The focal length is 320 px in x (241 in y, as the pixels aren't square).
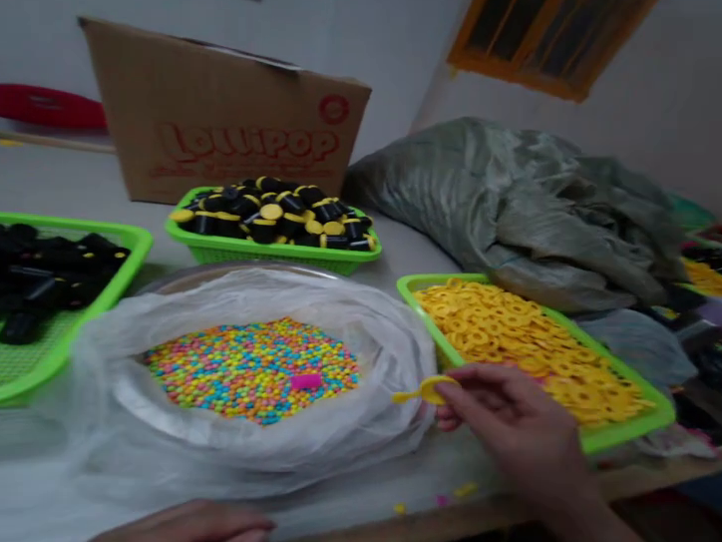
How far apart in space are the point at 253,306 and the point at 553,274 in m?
0.459

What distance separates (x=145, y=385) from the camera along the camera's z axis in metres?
0.261

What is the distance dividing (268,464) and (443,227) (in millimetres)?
669

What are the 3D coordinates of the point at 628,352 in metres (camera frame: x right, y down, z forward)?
(0.377, 0.154, 0.462)

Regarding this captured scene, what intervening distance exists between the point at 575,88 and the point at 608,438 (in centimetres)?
209.9

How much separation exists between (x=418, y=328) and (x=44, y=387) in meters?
0.356

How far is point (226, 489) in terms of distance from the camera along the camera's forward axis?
23.5cm

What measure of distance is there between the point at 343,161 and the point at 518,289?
0.519 meters

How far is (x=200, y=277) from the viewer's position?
1.318 ft

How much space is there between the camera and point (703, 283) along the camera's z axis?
88.7cm

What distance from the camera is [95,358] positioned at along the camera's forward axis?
247 mm

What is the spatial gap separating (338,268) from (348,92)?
450 mm

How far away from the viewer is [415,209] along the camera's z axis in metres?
0.868

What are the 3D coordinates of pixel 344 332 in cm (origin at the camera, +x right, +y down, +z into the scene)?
(-2.1, 10.1, 38.5)

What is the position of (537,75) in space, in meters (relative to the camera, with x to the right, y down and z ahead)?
(0.805, -1.185, 1.613)

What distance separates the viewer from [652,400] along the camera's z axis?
40.8 cm

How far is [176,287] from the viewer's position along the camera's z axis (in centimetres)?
37.0

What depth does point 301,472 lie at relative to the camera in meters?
0.249
